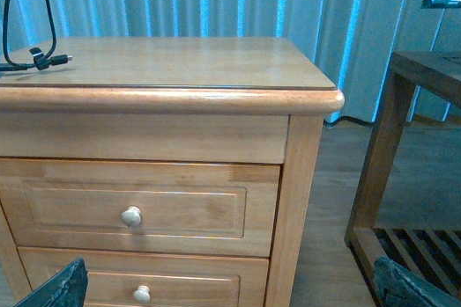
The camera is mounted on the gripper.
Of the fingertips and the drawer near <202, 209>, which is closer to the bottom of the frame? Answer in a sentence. The fingertips are closer to the bottom edge than the drawer near <202, 209>.
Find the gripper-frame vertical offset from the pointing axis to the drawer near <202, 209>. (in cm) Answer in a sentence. The gripper's vertical error to the drawer near <202, 209>, expressed in its own frame, is 18cm down.
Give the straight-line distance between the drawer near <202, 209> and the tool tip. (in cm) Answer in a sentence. The Euclidean distance from the gripper fingertips to the drawer near <202, 209> is 36cm.
